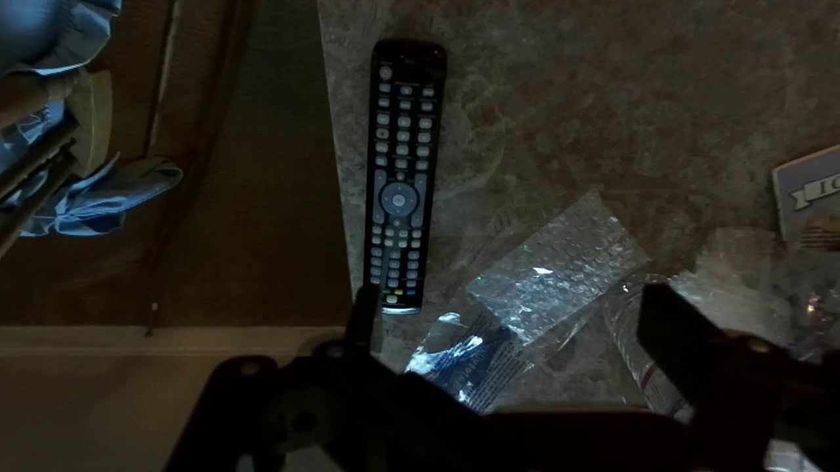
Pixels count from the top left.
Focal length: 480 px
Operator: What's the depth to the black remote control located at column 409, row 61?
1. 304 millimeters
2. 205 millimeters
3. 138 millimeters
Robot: 1
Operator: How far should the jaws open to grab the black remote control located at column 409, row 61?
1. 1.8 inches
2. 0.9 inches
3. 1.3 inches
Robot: 1
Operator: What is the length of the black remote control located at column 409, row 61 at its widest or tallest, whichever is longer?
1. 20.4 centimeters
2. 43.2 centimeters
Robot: 1
